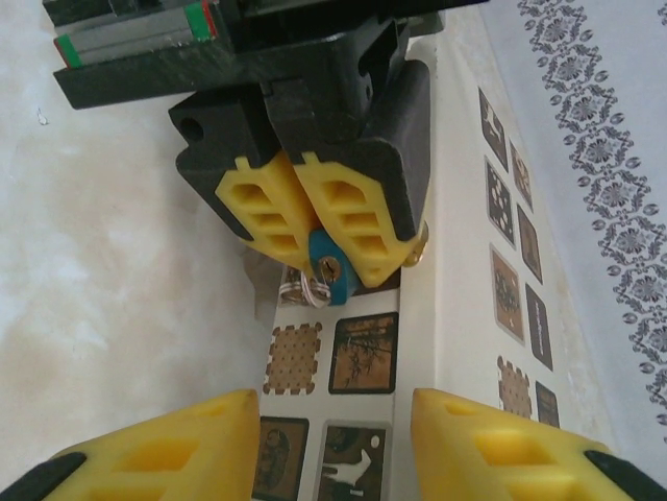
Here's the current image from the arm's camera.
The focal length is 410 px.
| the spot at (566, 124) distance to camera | 54.3 centimeters. |
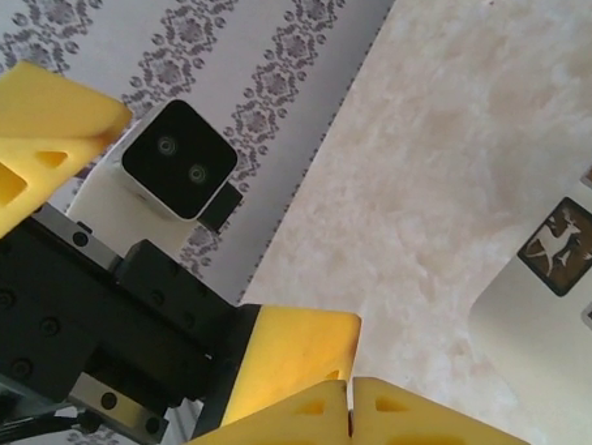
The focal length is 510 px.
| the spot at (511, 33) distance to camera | 45.3 centimeters. |
